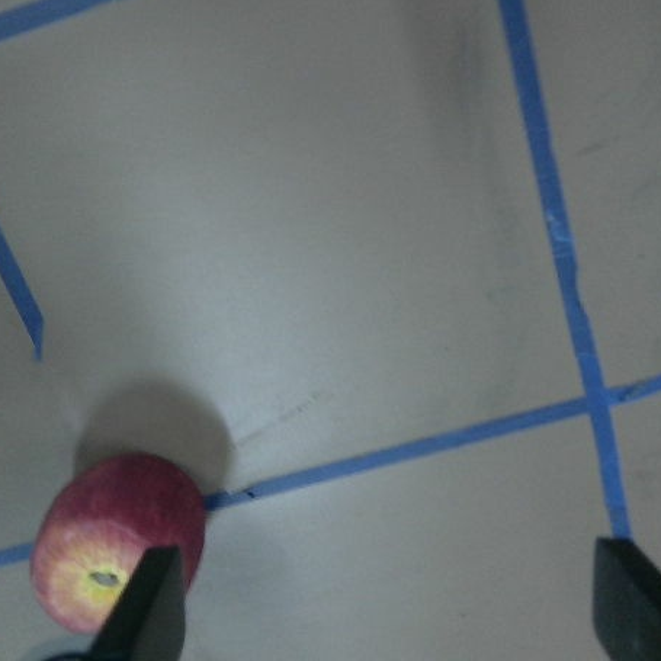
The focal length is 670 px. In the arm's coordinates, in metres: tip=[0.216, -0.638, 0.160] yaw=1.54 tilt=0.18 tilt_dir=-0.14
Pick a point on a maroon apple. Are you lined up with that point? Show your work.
Maroon apple: at (132, 504)
Where the gripper would land: (368, 344)
Offset right in the picture ≈ -0.106 m
Offset up in the picture ≈ -0.062 m
Picture right, in the arm's axes = (cos(yaw), sin(yaw)) = (cos(1.54), sin(1.54)) = (0.031, 1.000)
Picture up, in the arm's axes = (-sin(yaw), cos(yaw)) = (-1.000, 0.031)
Move = offset right · picture right + offset up · picture up = -0.106 · (0.031, 1.000) + (-0.062) · (-1.000, 0.031) = (0.059, -0.108) m
Goal = tip + move = (0.216, -0.638) + (0.059, -0.108) = (0.275, -0.746) m
Length of the move = √(0.059² + (-0.108)²) = 0.123 m
Lined up (within 0.02 m)? 0.123 ≥ 0.02, so no
